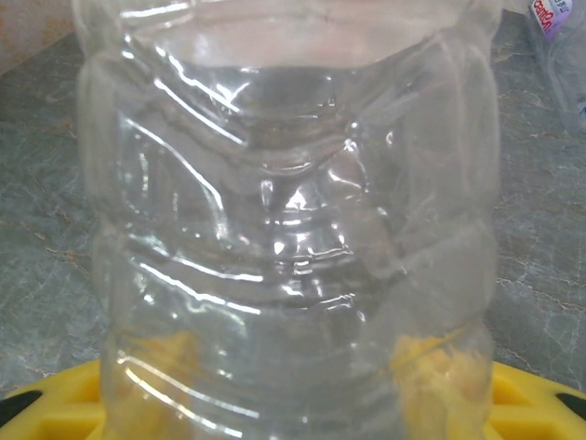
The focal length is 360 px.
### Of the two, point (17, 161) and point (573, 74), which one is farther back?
Point (17, 161)

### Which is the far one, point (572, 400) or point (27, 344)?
Point (27, 344)

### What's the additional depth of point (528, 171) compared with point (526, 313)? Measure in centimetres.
5.6 centimeters

